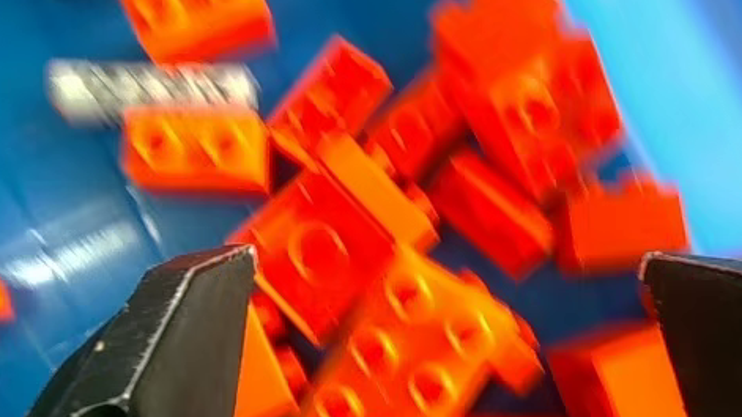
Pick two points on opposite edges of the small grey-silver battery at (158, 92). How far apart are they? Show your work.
Physical size ≈ 5.0 cm
Opposite edges: (49, 92), (257, 92)
Apparent size = 257 - 49 = 208 px
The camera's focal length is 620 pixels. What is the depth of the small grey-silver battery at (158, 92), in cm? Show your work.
Depth = focal length · physical size / apparent size = 620 · 5.0 / 208 = 14.9 cm
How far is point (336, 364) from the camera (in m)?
0.143
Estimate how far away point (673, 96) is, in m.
0.181
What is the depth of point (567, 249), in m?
0.158
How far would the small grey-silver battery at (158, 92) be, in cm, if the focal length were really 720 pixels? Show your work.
Depth = focal length · physical size / apparent size = 720 · 5.0 / 208 = 17.3 cm
